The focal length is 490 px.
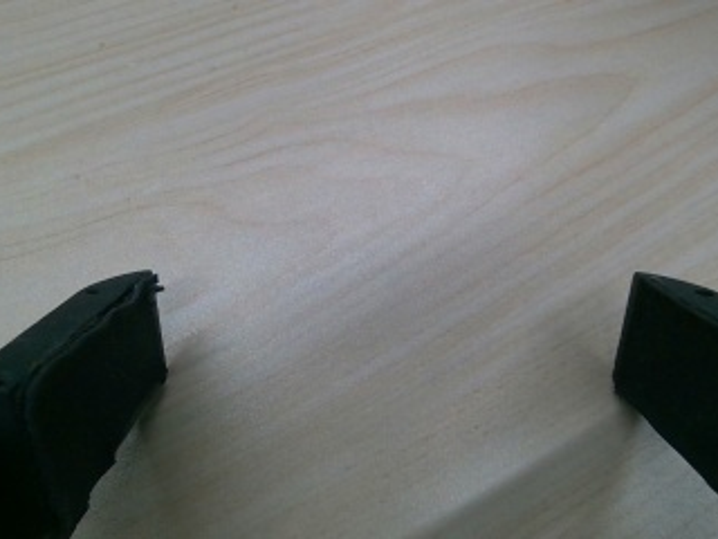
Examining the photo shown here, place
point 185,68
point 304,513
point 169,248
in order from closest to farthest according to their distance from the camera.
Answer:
1. point 304,513
2. point 169,248
3. point 185,68

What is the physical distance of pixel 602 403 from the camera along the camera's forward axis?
0.096 metres

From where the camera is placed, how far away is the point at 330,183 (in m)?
0.118

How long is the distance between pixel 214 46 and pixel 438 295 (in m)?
0.098

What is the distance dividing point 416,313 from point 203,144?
0.226 ft

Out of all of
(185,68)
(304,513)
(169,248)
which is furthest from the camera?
(185,68)

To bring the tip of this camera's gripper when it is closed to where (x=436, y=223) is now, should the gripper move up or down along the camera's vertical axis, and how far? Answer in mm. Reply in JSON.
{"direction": "up", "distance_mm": 18}

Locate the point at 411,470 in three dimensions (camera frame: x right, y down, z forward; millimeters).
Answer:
(10, 37, 90)

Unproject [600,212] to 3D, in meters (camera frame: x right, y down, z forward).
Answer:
(0.057, -0.013, 0.116)

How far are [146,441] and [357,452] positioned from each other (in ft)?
0.131

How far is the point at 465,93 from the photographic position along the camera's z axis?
0.133 metres

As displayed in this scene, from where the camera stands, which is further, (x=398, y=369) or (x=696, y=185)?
(x=696, y=185)

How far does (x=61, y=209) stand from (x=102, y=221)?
11 mm

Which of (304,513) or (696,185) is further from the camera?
(696,185)

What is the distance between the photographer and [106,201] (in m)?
0.115

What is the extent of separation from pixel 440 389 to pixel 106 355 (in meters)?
0.060

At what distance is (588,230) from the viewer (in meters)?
0.114

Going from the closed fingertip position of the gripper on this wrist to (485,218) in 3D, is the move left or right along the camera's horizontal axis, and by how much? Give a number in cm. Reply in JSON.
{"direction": "right", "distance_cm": 2.3}

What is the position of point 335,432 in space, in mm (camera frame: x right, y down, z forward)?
(-5, 31, 92)

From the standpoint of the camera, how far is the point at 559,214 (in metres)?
0.115

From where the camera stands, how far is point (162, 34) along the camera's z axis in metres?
0.142

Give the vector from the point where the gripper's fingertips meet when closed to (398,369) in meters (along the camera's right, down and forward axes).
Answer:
(0.001, 0.013, -0.016)

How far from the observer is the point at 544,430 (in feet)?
0.306

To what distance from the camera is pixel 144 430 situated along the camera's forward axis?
9.1 centimetres

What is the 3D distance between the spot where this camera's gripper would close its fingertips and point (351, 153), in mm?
39

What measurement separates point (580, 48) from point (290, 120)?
0.087 m
